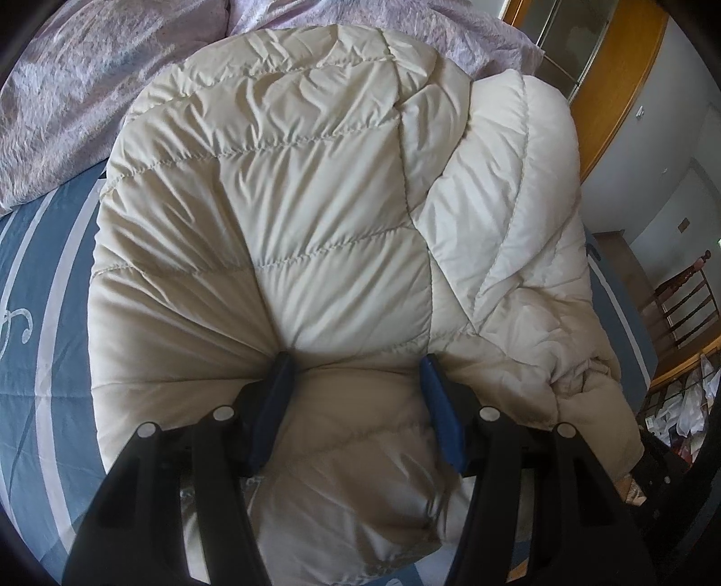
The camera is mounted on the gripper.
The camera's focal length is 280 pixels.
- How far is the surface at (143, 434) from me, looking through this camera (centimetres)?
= 5.4
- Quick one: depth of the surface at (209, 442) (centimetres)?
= 5.8
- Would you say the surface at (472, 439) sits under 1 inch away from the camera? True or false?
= false
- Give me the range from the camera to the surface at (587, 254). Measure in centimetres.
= 33.9
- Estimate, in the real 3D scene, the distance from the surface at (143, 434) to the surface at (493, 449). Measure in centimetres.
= 9.7
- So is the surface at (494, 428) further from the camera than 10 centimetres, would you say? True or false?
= false
